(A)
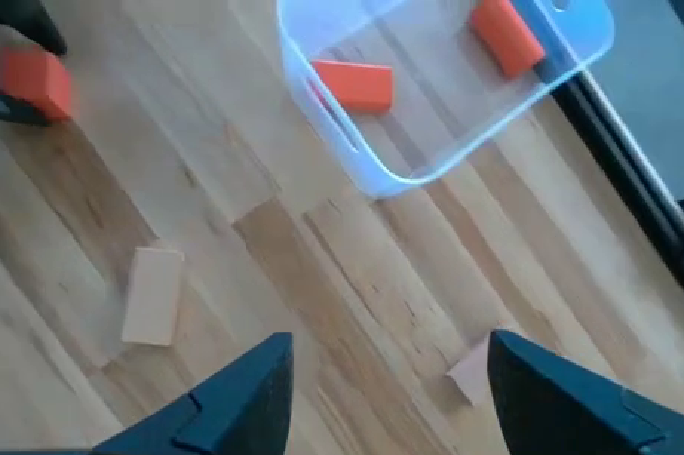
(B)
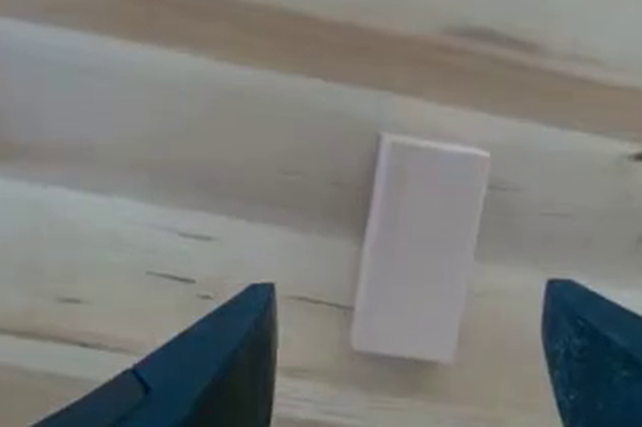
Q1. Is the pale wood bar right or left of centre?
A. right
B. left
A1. A

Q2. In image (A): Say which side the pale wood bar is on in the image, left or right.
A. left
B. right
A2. A

